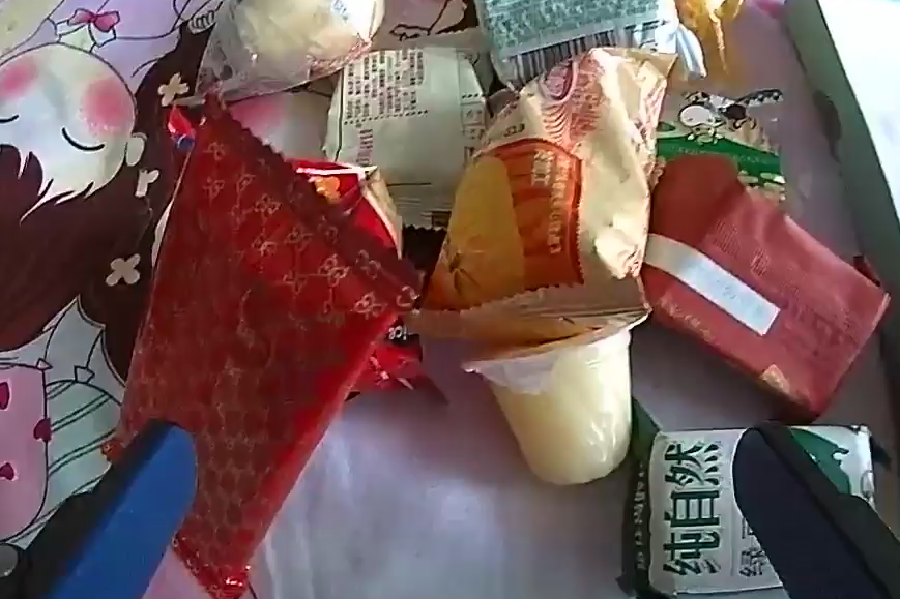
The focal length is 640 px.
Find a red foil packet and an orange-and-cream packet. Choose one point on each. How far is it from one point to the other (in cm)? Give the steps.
Red foil packet: at (731, 273), depth ≈ 14.9 cm
Orange-and-cream packet: at (547, 231), depth ≈ 13.2 cm
Gap in the image plane ≈ 5.0 cm
Depth gap = 14.9 - 13.2 = 1.7 cm
Total distance = √(gap in the image plane² + depth gap²) = √(5.0² + 1.7²) = 5.3 cm
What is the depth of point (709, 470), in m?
0.14
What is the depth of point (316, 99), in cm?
22.0
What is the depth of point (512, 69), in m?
0.20
